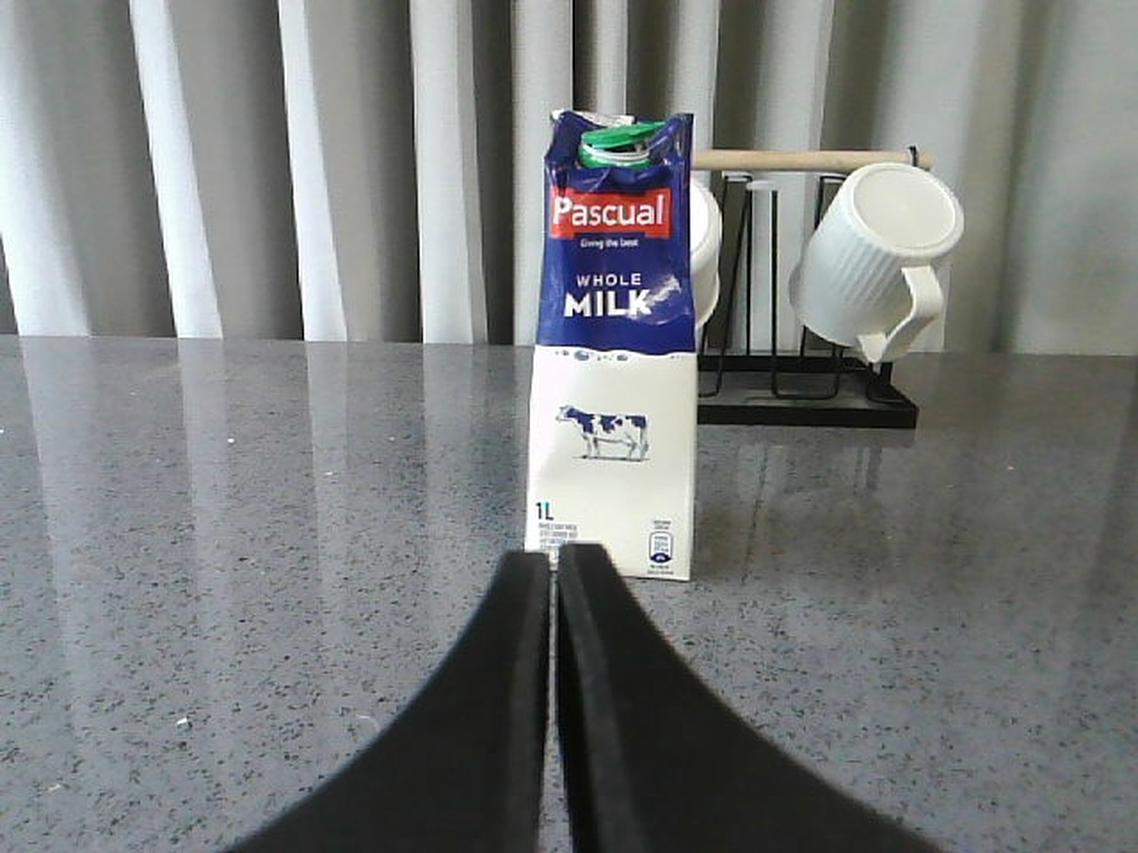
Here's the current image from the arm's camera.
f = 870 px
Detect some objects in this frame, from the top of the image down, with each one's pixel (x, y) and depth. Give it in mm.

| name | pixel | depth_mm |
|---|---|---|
| white curtain | [312, 169] | 732 |
| white mug | [705, 215] | 520 |
| white mug | [865, 279] | 528 |
| black metal dish rack | [820, 384] | 653 |
| milk carton | [614, 398] | 354 |

